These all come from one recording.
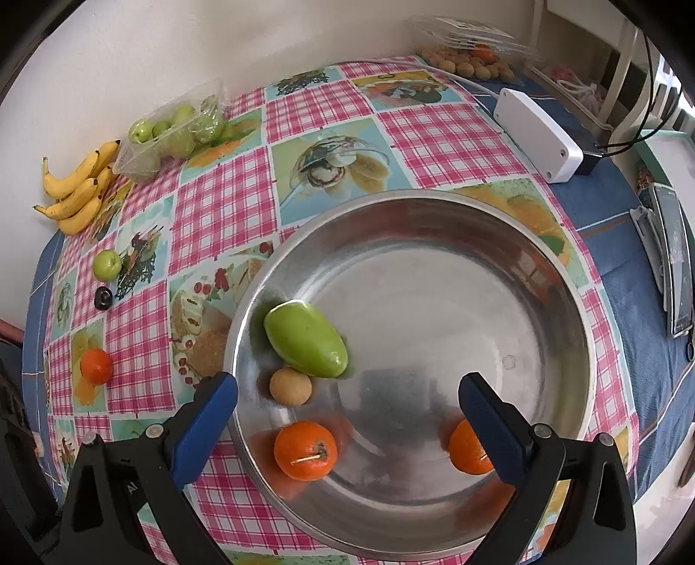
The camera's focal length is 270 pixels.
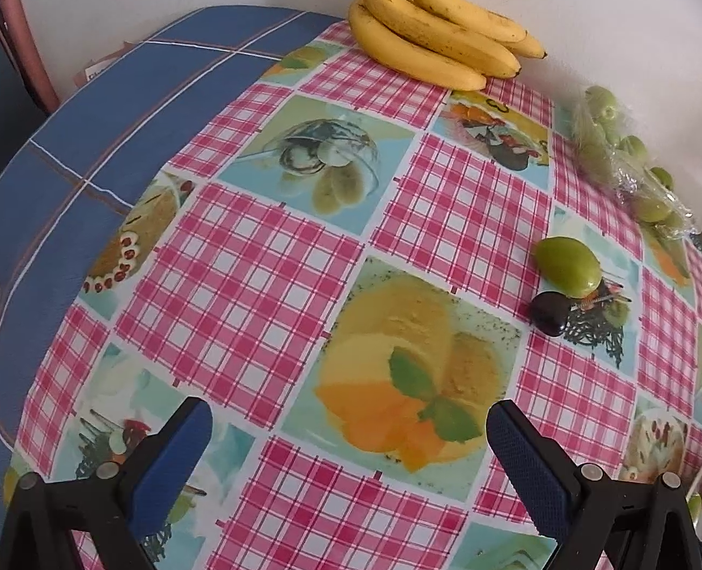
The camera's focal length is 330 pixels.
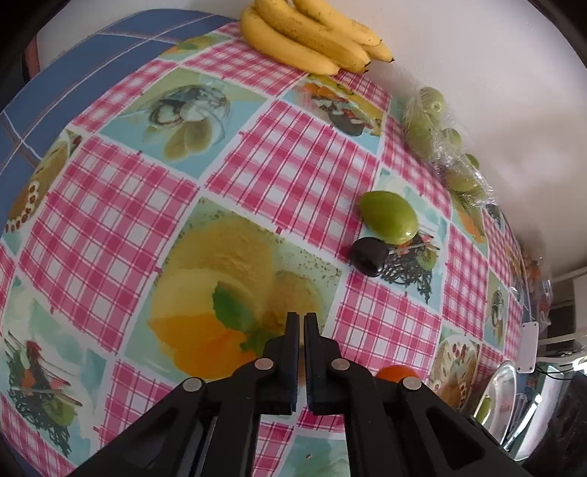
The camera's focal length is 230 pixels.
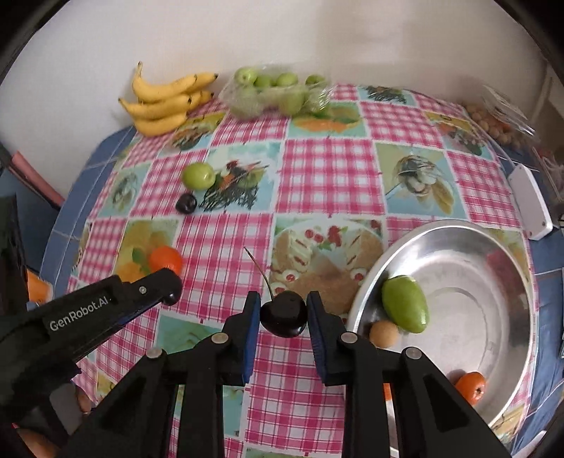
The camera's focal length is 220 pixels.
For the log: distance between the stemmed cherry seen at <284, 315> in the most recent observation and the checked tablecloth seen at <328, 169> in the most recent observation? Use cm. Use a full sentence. The distance separating the stemmed cherry seen at <284, 315> in the most recent observation and the checked tablecloth seen at <328, 169> in the most recent observation is roughly 19.9 cm.
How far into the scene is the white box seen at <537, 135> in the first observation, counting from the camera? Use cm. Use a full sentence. The estimated depth of the white box seen at <537, 135> in the first observation from the camera is 17.7 cm.
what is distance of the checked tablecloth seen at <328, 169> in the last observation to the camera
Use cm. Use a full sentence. The distance from the camera to the checked tablecloth seen at <328, 169> in the last observation comes out to 25.5 cm.
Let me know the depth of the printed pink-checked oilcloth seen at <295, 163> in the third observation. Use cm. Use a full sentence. Along the camera's viewing axis, the printed pink-checked oilcloth seen at <295, 163> in the third observation is 18.2 cm out.
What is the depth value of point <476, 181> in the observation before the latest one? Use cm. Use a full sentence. Relative to the camera, point <476, 181> in the observation before the latest one sits at a depth of 22.7 cm.
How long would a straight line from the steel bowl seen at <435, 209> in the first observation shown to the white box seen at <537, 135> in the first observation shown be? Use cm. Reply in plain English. Straight-line distance, the steel bowl seen at <435, 209> in the first observation shown to the white box seen at <537, 135> in the first observation shown: 16.5 cm.
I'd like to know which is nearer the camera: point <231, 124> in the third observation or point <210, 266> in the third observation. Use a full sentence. Looking at point <231, 124> in the third observation and point <210, 266> in the third observation, what sits nearer the lens is point <210, 266> in the third observation.
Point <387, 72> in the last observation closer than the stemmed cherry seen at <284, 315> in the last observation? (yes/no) no
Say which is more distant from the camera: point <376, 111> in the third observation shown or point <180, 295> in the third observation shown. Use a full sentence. Between point <376, 111> in the third observation shown and point <180, 295> in the third observation shown, the one lying at greater depth is point <376, 111> in the third observation shown.
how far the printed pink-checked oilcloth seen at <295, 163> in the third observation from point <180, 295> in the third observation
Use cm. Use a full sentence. The segment joining the printed pink-checked oilcloth seen at <295, 163> in the third observation and point <180, 295> in the third observation has a length of 13.1 cm.
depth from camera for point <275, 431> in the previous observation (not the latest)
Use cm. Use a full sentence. The depth at point <275, 431> in the previous observation (not the latest) is 11.0 cm.
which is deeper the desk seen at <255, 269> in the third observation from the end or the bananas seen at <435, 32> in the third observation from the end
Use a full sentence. Comparing how far the desk seen at <255, 269> in the third observation from the end and the bananas seen at <435, 32> in the third observation from the end are from the camera, the farther is the bananas.
